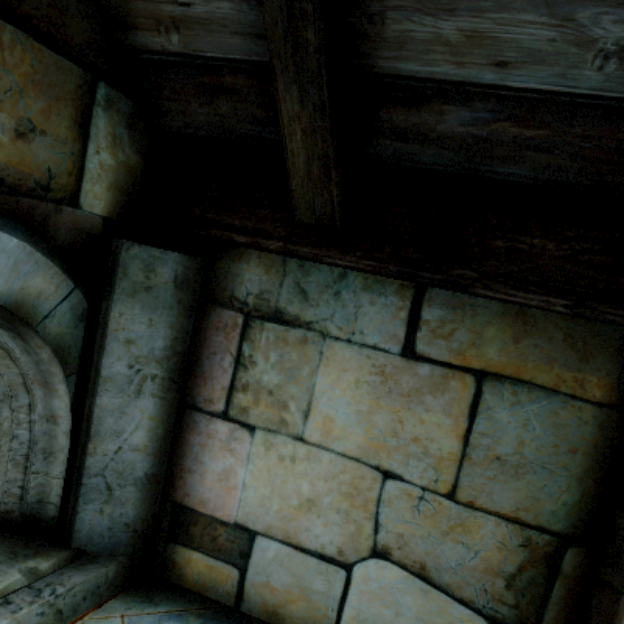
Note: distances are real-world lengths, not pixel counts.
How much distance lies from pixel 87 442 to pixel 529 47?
6.48 feet

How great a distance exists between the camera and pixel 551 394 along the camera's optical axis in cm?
160

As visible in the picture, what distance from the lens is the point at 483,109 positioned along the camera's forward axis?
1512 millimetres

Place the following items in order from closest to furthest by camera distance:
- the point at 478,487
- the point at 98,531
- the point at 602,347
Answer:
1. the point at 602,347
2. the point at 478,487
3. the point at 98,531

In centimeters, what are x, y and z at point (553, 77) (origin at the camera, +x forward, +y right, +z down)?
(137, 67, -63)

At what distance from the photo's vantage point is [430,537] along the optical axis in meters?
1.72

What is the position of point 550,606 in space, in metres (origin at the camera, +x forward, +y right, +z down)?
(1.54, 0.83, 1.03)

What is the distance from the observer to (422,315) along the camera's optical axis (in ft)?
5.89

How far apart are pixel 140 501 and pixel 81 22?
173cm

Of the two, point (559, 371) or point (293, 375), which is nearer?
point (559, 371)

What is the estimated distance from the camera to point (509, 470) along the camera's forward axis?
5.35 ft

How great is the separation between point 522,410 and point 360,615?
102cm

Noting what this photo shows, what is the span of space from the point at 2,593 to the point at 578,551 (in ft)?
6.35

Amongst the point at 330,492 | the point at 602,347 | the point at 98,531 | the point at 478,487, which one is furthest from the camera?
the point at 98,531

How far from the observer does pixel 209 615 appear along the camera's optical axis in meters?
1.96

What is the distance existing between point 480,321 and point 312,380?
26.8 inches

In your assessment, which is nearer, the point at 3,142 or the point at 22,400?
the point at 3,142

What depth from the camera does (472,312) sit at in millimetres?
1724

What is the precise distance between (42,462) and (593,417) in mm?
2046

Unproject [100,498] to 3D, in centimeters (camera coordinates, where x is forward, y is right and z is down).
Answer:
(201, -82, 75)

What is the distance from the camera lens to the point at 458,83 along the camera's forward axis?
150 centimetres

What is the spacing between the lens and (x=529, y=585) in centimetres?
157

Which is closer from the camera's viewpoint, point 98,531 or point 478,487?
point 478,487
